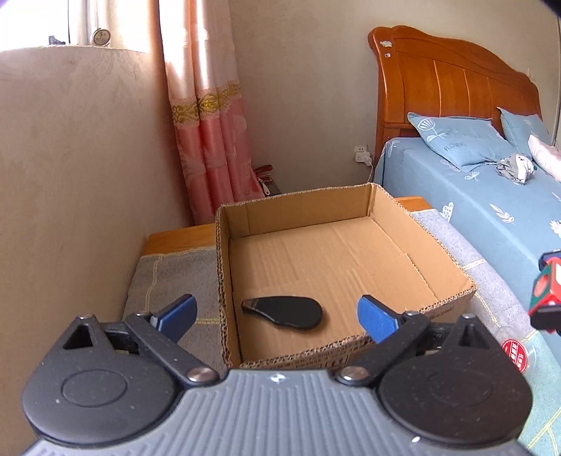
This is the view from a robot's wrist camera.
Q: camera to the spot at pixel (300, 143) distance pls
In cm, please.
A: 135.6 centimetres
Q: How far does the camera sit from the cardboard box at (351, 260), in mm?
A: 348 millimetres
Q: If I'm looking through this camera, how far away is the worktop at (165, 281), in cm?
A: 34.7 centimetres
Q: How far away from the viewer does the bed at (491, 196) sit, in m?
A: 0.695 metres
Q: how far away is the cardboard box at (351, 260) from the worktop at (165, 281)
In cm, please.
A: 26.4 centimetres
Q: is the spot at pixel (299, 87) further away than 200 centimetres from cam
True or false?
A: False
